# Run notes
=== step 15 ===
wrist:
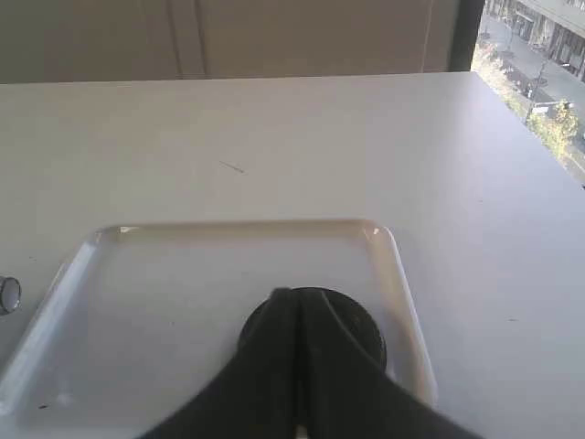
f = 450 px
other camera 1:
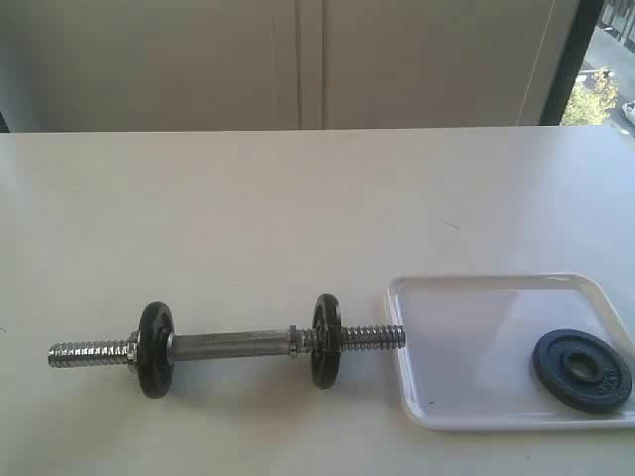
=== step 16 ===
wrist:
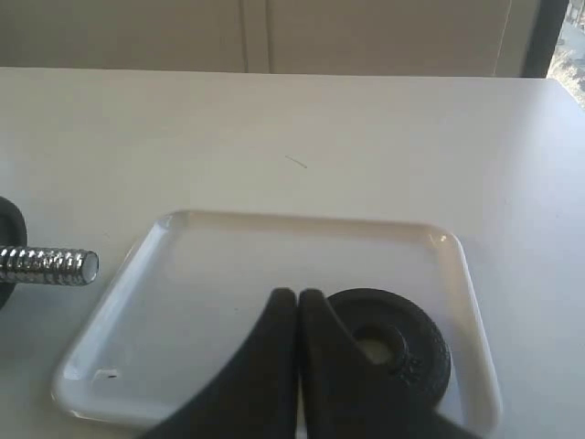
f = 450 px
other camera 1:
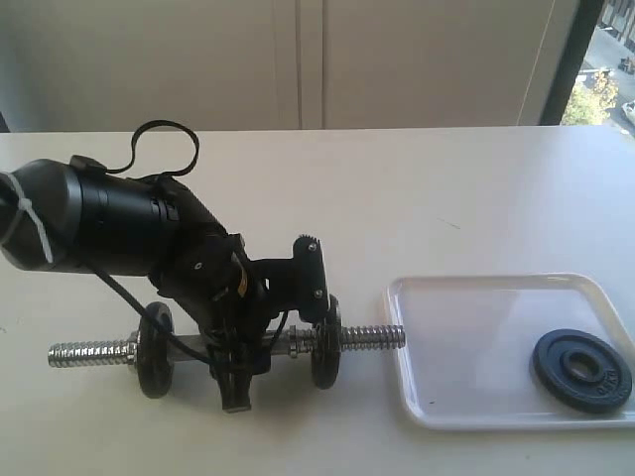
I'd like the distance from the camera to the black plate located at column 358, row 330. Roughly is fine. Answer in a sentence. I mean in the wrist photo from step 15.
That's 11 inches.
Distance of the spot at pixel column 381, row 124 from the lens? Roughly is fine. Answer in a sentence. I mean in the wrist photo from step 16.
The depth is 22 inches.
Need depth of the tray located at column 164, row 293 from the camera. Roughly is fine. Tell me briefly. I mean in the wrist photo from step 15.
About 13 inches.
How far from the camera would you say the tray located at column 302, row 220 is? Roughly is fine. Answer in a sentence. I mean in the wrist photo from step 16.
I'd say 16 inches.
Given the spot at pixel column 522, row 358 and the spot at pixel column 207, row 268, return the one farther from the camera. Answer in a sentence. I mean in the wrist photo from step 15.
The spot at pixel column 207, row 268 is deeper.
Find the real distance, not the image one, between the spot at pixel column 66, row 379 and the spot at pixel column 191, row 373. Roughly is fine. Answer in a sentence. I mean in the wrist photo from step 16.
They're about 3 inches apart.
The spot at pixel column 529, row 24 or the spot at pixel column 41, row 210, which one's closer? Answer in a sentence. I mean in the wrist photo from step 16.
The closer one is the spot at pixel column 41, row 210.
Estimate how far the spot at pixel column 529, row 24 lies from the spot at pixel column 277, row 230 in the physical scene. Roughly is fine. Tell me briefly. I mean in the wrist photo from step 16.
Approximately 25 inches.
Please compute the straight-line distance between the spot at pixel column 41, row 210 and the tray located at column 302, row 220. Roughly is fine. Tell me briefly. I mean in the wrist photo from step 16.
Just about 10 inches.
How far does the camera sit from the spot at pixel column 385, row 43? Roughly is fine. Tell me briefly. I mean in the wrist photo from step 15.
Somewhere near 31 inches.
